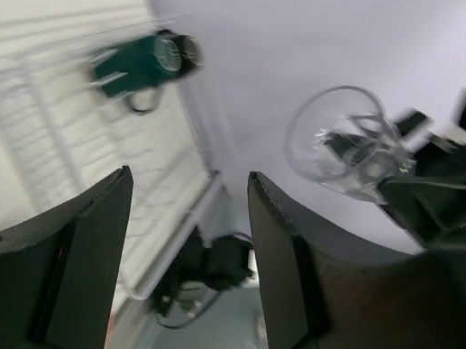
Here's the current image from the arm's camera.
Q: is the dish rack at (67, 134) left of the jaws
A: Yes
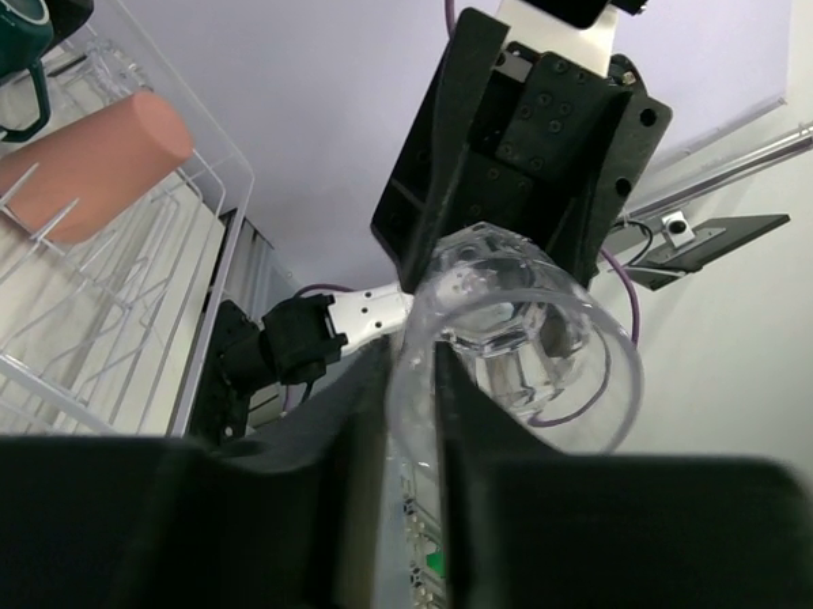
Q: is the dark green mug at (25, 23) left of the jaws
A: Yes
